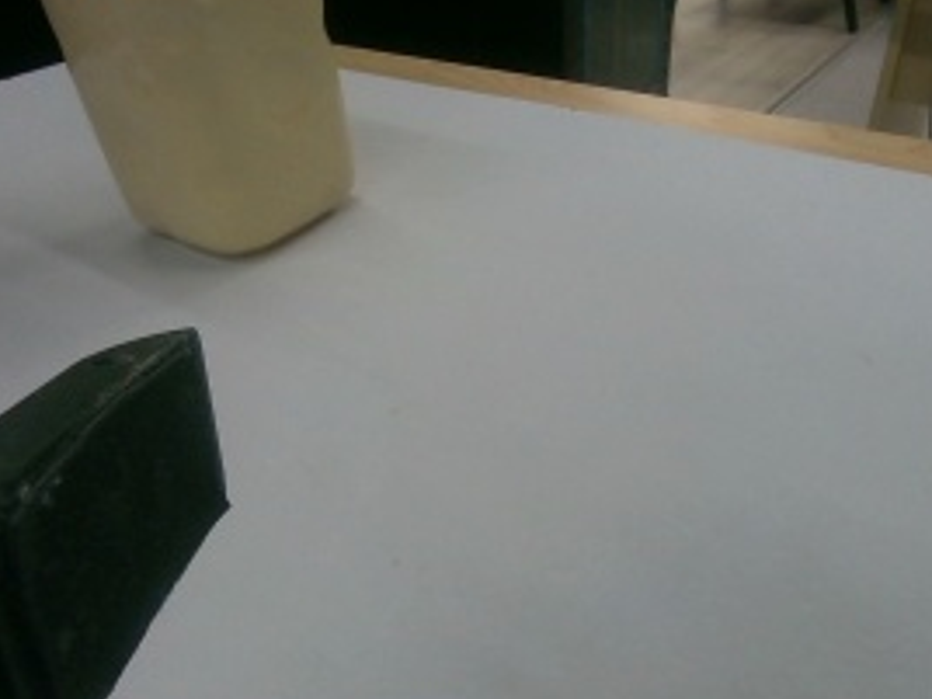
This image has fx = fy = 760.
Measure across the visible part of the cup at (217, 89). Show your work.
Real size ≈ 10.0 cm
Edges: (90, 119), (334, 62)
Apparent size = √((334 − 90)² + (119 − 62)²) = 251 px
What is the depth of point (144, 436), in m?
0.077
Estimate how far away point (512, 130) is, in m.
0.430
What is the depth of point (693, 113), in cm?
49.8
